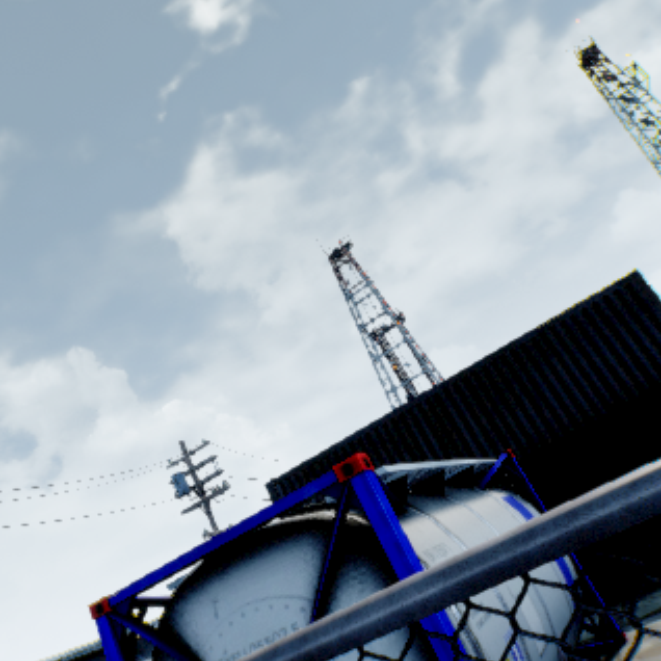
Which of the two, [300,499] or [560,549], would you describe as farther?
[300,499]

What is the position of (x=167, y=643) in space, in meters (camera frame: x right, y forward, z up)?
(-1.42, 5.59, -2.67)

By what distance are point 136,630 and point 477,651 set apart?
282 cm

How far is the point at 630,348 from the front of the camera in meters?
18.0

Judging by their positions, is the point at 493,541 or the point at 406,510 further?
the point at 406,510

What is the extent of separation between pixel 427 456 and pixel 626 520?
743 inches

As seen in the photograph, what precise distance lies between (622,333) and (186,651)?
50.5ft

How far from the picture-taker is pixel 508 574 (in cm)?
113

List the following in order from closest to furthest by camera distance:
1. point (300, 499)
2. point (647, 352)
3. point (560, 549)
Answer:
point (560, 549), point (300, 499), point (647, 352)

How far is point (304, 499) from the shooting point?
528 cm

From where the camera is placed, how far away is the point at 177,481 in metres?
25.5

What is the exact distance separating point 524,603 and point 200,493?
20360 mm

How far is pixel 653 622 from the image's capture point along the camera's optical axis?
10.7 metres

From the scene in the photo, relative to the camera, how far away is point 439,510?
23.8 feet

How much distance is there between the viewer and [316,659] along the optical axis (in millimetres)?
1229

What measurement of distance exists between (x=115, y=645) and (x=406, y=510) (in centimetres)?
293

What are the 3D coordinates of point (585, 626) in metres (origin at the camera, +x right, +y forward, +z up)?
(3.65, 10.54, -4.38)

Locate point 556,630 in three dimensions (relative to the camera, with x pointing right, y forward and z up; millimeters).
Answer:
(2359, 7680, -3254)

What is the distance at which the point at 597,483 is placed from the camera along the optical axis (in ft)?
45.7

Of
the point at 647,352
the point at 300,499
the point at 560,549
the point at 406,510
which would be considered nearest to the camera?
the point at 560,549

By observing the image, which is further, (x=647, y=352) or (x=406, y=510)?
(x=647, y=352)

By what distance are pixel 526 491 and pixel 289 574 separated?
6.62 meters

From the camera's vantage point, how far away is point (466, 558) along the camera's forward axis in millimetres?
1159
